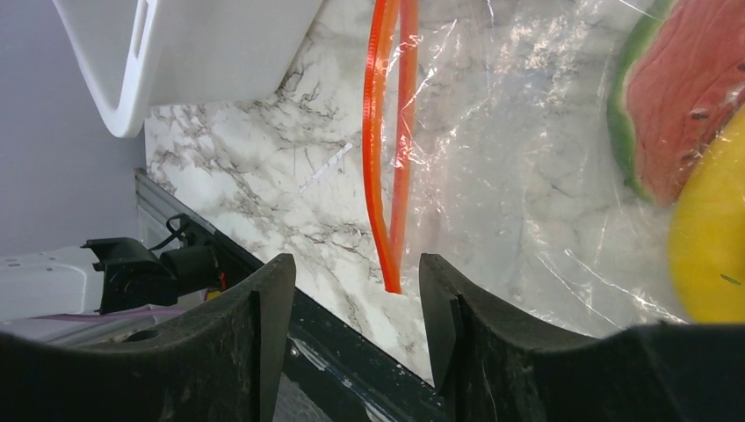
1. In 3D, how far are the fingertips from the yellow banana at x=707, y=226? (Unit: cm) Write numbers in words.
Fifteen centimetres.
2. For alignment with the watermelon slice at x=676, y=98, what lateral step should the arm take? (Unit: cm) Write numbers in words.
Right by fourteen centimetres.
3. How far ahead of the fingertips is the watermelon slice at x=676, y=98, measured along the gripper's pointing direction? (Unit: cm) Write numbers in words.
Six centimetres.
